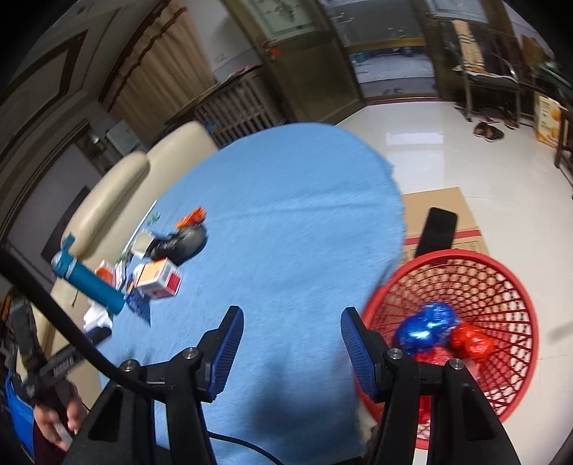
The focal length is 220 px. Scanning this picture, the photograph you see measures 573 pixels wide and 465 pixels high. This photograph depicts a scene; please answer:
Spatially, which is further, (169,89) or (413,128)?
(169,89)

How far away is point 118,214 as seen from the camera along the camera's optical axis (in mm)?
669

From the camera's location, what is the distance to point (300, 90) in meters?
1.51

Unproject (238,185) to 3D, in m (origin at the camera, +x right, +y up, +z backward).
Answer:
(-0.118, 0.155, -0.483)

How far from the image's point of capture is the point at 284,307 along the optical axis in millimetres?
244

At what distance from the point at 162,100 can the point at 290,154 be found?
3.53 metres

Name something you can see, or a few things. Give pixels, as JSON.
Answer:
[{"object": "red plastic mesh basket", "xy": [501, 286]}]

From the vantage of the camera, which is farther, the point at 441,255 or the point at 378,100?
the point at 378,100

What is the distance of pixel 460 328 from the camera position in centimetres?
22.8

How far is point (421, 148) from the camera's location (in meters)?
1.18

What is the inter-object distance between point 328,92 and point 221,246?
6.670ft

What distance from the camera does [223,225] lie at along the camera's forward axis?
0.40 metres

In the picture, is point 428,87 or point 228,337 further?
point 428,87

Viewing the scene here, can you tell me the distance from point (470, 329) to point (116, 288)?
2.541 ft

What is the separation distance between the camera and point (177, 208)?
0.59m

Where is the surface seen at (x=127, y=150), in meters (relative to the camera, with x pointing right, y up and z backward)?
(-3.110, 1.970, -3.041)

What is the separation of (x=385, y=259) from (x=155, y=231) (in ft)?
2.02

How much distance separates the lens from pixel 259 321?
24.6 centimetres
